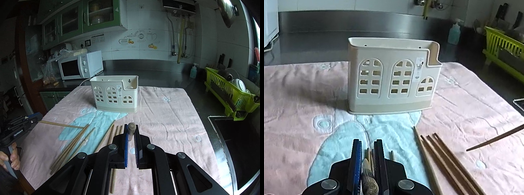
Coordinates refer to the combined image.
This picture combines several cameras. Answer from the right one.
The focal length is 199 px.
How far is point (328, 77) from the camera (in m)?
0.536
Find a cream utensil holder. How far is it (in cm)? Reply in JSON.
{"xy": [392, 76], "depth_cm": 37.4}
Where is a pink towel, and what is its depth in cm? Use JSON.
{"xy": [270, 132], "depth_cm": 32.8}
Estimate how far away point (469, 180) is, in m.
0.272
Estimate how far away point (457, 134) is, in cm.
37.0
